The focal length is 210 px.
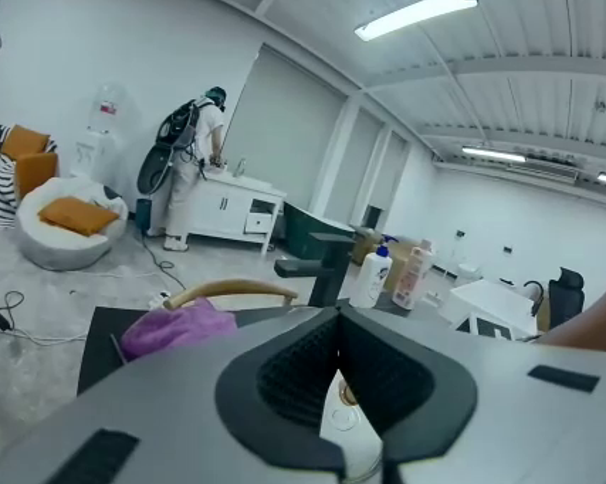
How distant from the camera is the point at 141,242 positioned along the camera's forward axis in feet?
6.307

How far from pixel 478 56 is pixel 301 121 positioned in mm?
2470

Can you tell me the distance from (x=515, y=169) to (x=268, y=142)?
4.840 m

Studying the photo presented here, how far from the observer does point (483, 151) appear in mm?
2784

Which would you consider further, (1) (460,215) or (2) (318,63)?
(1) (460,215)

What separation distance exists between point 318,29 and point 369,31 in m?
0.988

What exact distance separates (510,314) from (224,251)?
2807 mm

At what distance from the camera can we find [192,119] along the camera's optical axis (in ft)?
5.195

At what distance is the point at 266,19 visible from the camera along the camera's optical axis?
166.6 cm

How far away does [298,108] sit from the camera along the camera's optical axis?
8.846 feet

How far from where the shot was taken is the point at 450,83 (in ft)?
6.180

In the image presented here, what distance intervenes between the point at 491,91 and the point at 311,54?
2.585 m

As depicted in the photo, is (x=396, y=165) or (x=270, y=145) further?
(x=396, y=165)

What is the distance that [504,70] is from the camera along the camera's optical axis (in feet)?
3.528

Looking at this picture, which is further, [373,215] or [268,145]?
[373,215]

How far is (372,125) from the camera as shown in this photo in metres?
3.428

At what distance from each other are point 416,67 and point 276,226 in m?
2.908

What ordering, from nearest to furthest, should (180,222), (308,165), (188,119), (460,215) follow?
(188,119) < (180,222) < (308,165) < (460,215)

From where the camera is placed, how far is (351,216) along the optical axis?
4.089 m

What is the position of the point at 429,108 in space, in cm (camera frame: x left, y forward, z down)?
(-216.1, 277.6, -225.7)

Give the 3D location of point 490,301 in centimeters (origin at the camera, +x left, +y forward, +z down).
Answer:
(-159.6, 145.3, 60.6)

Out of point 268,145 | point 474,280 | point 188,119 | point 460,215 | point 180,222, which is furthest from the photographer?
point 460,215

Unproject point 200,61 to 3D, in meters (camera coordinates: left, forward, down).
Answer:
(1.268, 1.815, -1.982)
